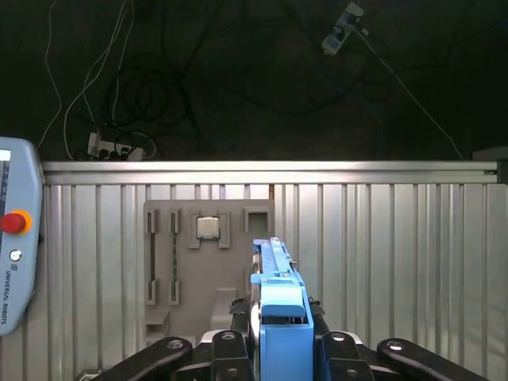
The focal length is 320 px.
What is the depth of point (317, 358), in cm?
11.8
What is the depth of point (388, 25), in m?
1.327
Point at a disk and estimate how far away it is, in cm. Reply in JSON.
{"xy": [279, 305], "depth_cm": 12.5}
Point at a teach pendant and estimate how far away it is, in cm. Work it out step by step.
Location: (16, 238)
Opposite edges: (21, 139), (21, 319)
Apparent size = 319 - 139 = 180 px
True size ~ 27.0 cm
Depth = focal length * true size / apparent size = 320 * 27.0 / 180 = 48.0 cm
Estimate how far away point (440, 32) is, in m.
1.339
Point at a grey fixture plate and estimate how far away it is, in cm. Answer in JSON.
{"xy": [208, 266], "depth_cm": 49.7}
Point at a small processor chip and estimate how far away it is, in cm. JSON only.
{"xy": [209, 228], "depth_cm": 48.5}
